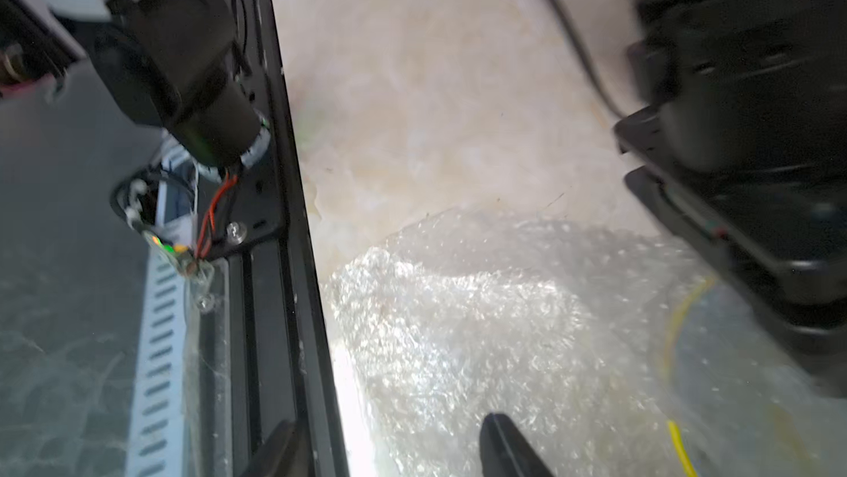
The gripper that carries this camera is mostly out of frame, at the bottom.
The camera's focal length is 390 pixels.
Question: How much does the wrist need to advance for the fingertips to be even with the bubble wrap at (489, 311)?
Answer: 12.1cm

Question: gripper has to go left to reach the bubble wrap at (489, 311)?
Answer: no

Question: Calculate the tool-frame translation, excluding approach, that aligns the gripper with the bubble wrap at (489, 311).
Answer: 5.5cm to the right / 5.8cm down

